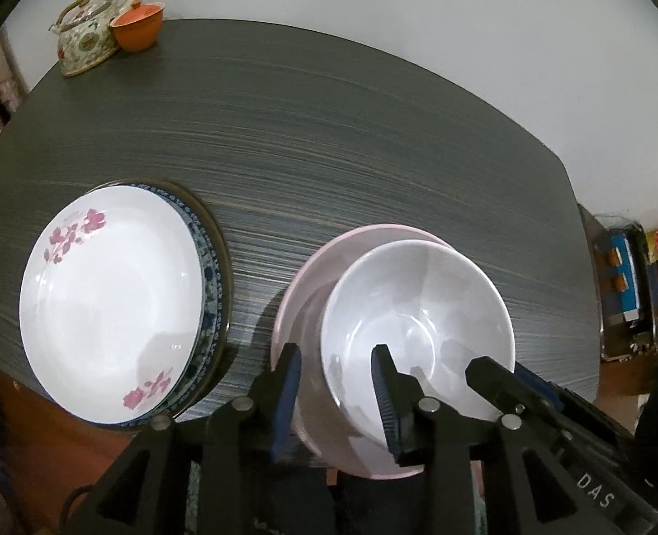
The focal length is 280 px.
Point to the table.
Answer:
(385, 145)

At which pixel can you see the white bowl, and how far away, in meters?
(417, 308), 0.162 meters

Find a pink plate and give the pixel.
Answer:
[304, 290]

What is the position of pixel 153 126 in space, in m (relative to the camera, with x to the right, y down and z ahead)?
(-0.161, -0.130, 0.193)

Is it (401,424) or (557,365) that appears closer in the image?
(401,424)

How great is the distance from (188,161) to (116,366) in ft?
0.532

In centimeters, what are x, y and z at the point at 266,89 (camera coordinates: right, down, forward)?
(-6.4, -17.8, 23.3)

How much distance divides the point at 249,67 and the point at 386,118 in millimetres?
162

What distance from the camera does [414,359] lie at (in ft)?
0.521

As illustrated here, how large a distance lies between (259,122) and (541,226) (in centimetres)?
36.0

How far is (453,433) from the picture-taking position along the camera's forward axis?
0.060m

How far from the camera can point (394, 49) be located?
0.363m

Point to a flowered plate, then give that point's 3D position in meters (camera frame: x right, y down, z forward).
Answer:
(109,299), at (-0.147, 0.020, 0.142)

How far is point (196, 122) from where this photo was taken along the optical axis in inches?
8.02

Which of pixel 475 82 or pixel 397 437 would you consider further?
pixel 475 82

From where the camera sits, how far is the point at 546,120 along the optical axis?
1.332ft

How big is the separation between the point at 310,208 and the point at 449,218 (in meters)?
0.130

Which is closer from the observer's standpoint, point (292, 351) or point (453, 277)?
point (292, 351)

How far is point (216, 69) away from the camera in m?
0.229

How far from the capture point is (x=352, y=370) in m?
0.149

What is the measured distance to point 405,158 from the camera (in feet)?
0.809
